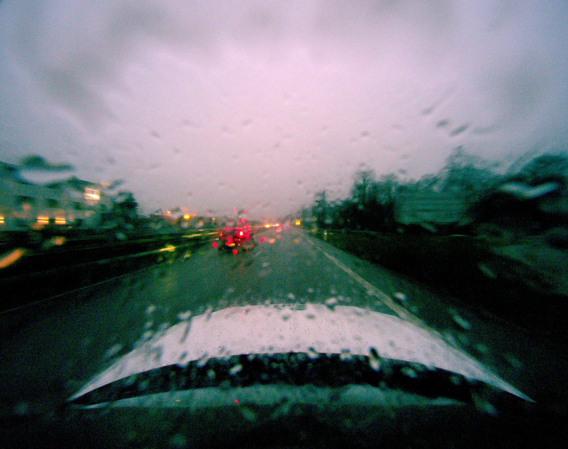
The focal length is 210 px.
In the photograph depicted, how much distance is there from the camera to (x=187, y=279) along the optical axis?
19.6ft

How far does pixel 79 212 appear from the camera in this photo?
121 feet

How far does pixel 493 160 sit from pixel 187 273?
41.0ft

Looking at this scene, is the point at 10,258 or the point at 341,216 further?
the point at 341,216

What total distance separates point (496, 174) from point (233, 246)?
1193cm

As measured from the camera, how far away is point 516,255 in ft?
11.0

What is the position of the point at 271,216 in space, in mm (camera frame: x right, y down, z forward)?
(-5321, -2066, 67838)

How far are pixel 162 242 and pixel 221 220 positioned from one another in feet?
10.1

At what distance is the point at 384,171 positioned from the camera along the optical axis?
32.8 feet

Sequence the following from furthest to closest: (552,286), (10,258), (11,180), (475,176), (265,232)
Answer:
(265,232)
(11,180)
(475,176)
(10,258)
(552,286)

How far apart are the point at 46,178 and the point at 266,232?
1858 inches

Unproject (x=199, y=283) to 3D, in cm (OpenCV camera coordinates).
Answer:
(-233, 158, 564)

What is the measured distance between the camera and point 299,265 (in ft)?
26.5

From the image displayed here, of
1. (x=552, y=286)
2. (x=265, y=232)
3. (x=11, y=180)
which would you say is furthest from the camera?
(x=265, y=232)

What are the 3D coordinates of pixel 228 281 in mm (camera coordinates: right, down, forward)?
(-1624, 1572, 5795)

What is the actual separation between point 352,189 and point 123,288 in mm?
9650

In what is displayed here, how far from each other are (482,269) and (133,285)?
295 inches

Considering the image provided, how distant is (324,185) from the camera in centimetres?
3255

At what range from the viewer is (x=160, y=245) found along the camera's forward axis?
10.4 metres

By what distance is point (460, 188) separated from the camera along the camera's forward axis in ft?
30.9

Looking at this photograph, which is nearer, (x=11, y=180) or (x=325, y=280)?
(x=325, y=280)

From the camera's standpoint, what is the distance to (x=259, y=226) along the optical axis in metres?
67.5

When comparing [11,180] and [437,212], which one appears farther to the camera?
[11,180]
